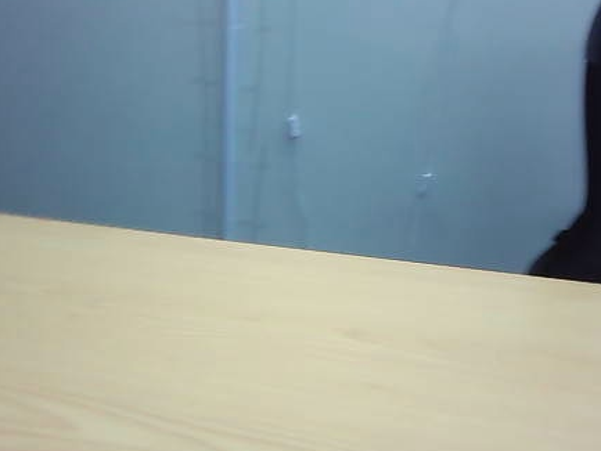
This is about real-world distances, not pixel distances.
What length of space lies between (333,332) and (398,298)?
10.7 centimetres

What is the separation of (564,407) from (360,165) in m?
1.595

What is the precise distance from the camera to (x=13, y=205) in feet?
7.835

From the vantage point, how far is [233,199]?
2.187 m

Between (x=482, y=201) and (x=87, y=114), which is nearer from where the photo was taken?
(x=482, y=201)

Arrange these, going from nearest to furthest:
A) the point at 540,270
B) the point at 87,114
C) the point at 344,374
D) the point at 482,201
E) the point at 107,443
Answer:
1. the point at 107,443
2. the point at 344,374
3. the point at 540,270
4. the point at 482,201
5. the point at 87,114

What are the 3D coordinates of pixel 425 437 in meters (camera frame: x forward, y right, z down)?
(0.446, 0.089, 0.152)

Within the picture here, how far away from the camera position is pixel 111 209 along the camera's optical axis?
2305mm

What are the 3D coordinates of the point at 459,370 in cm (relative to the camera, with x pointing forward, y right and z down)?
(53.4, 13.5, 12.3)

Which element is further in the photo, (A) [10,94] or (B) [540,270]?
(A) [10,94]

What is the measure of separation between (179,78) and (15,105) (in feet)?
2.065

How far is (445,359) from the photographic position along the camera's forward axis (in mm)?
551

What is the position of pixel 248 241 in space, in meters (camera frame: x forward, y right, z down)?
(2.233, -0.185, 0.057)

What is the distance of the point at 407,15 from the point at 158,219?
109.5cm

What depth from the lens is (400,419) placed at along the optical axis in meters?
0.464

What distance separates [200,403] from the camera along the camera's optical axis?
18.47 inches

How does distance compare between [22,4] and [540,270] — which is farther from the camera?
[22,4]

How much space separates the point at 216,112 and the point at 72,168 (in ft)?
1.964

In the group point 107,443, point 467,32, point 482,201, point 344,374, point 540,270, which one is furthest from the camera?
point 482,201

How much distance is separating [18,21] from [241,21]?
774mm

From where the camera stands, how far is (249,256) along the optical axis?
74.6 cm

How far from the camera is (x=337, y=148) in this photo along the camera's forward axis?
2.047m

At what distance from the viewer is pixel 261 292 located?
65.6 cm
